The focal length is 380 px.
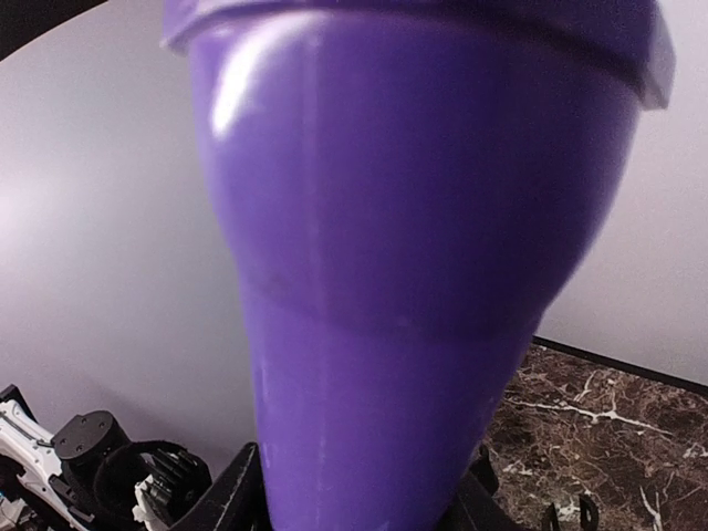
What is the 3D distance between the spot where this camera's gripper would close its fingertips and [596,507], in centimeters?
43.7

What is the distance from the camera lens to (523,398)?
546 mm

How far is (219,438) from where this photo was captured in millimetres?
620

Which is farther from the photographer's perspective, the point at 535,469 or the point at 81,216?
the point at 81,216

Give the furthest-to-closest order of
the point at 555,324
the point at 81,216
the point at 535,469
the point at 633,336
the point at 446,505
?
the point at 555,324
the point at 81,216
the point at 633,336
the point at 535,469
the point at 446,505

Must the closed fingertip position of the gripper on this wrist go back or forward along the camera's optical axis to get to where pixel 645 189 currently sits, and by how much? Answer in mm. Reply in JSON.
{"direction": "forward", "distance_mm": 261}

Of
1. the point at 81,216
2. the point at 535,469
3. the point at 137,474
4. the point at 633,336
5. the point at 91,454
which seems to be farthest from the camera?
the point at 81,216

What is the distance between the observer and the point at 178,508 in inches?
6.18

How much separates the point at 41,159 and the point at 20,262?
0.568 feet

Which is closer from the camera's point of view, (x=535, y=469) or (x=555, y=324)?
(x=535, y=469)

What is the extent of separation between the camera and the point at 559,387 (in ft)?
1.713

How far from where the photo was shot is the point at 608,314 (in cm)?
49.5

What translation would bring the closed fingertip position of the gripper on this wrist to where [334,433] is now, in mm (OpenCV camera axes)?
(-2, -27, -41)

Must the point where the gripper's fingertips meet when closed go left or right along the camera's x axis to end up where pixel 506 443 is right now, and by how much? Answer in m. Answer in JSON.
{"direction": "right", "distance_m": 0.240}

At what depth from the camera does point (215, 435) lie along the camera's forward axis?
2.025 ft

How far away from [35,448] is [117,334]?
29.4cm

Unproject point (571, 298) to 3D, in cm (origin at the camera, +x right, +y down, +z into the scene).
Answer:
(38.1, 5.3, 55.6)

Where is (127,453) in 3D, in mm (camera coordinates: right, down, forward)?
(-151, 130, 213)

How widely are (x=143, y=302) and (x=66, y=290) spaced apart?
13.8 cm

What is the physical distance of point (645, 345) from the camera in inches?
17.43

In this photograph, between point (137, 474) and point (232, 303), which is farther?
point (232, 303)

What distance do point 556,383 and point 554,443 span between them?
0.406ft

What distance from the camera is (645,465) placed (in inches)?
12.52

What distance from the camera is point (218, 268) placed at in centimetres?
60.3

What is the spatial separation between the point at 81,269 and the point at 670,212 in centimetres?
84.1

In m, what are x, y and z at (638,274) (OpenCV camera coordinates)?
(0.407, 0.011, 0.414)

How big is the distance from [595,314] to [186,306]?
0.672 meters
